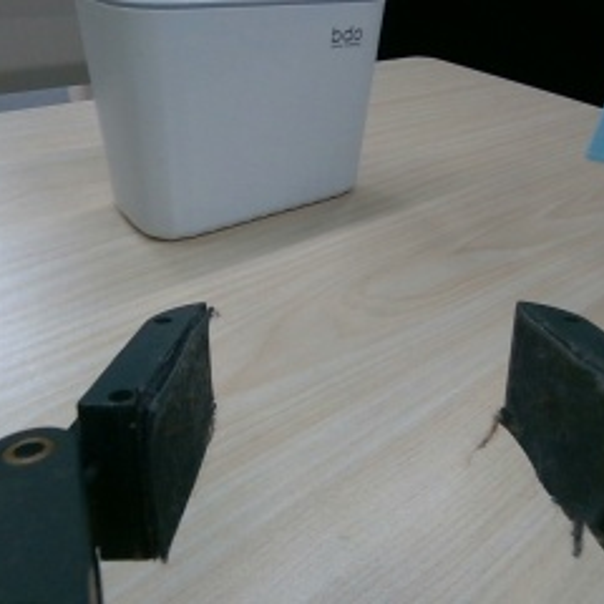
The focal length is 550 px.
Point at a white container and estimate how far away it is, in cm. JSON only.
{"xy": [232, 79], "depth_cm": 24.5}
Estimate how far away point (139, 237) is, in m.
0.279
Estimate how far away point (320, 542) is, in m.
0.155
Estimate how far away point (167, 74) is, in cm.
22.6
